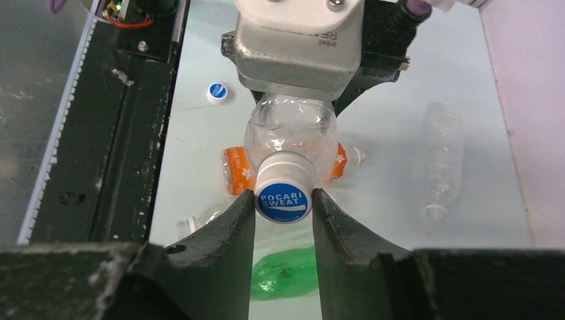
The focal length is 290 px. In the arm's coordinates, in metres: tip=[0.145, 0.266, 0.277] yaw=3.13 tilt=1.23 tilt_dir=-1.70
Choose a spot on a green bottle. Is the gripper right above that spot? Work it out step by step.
Green bottle: pixel (283, 273)
Going straight down, the gripper lands at: (283, 194)
Error right in the picture ≈ 0.072 m
Error up in the picture ≈ -0.047 m
Picture right, in the arm's axes = (cos(yaw), sin(yaw)) = (cos(3.13), sin(3.13)) = (-1.000, 0.012)
Picture up, in the arm's axes = (-sin(yaw), cos(yaw)) = (-0.012, -1.000)
Move = error right · picture right + error up · picture up = 0.072 · (-1.000, 0.012) + (-0.047) · (-0.012, -1.000) = (-0.071, 0.048) m
Target = tip + move = (0.145, 0.266) + (-0.071, 0.048) = (0.074, 0.314) m
Distance to move = √((-0.071)² + 0.048²) = 0.086 m
Lined up (within 0.02 m)? 0.086 ≥ 0.02, so no
